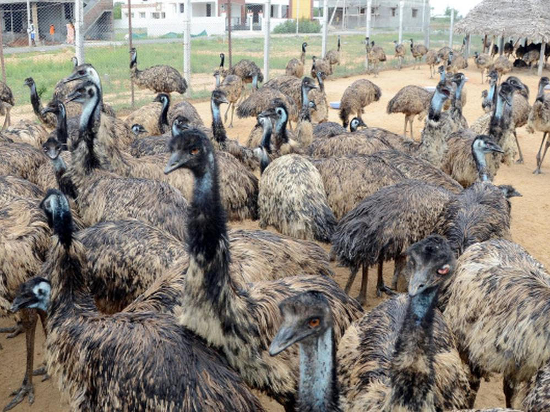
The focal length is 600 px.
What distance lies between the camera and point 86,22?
28.7 m

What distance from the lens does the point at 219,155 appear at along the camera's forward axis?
24.9ft

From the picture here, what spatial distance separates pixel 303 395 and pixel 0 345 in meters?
3.61

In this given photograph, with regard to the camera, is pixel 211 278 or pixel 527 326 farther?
pixel 527 326

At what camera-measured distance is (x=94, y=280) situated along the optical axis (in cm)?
471

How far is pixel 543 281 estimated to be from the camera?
15.2ft

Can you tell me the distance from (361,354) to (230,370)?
99 cm

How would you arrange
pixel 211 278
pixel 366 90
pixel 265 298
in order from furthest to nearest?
pixel 366 90, pixel 265 298, pixel 211 278

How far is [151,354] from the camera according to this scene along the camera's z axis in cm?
320

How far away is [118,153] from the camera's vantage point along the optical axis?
263 inches

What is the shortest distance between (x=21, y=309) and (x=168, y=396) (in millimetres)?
2099

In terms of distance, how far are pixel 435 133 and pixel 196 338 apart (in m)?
6.66

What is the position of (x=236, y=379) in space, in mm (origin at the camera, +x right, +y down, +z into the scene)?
(-208, 935, 3233)

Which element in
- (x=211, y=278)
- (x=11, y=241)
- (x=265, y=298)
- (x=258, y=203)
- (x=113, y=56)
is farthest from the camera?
(x=113, y=56)

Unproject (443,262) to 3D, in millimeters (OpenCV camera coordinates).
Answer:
(844, 282, 3041)

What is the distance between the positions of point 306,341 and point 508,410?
3.56 ft

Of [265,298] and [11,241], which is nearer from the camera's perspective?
[265,298]

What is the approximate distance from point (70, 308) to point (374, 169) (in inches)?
168

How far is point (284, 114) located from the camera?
816cm

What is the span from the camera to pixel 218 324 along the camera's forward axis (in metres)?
3.34

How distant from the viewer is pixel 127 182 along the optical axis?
5870 mm

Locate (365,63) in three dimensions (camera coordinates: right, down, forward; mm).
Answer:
(4054, -6372, 26975)
